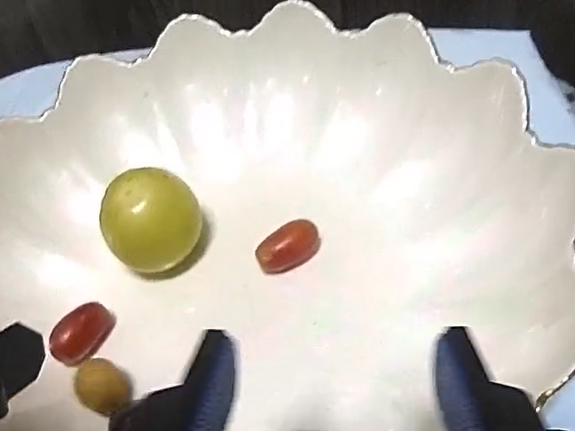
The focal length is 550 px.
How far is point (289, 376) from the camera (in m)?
0.211
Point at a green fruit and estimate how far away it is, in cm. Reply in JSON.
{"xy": [150, 217], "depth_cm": 22.6}
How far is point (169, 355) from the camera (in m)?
0.221
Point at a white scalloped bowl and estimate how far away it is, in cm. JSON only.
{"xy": [446, 217], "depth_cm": 24.2}
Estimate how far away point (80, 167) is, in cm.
27.2
